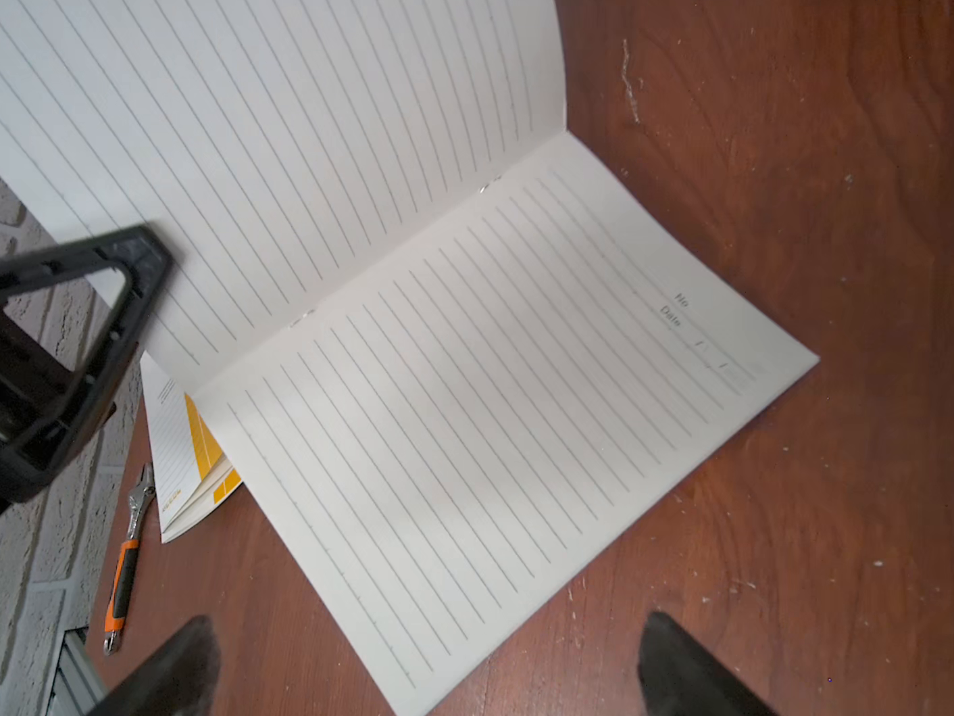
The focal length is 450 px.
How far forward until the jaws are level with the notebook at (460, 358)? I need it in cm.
around 12.6 centimetres
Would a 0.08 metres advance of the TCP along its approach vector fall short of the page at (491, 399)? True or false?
true
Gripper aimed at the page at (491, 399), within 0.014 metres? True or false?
false
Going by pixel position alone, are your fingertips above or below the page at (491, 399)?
below
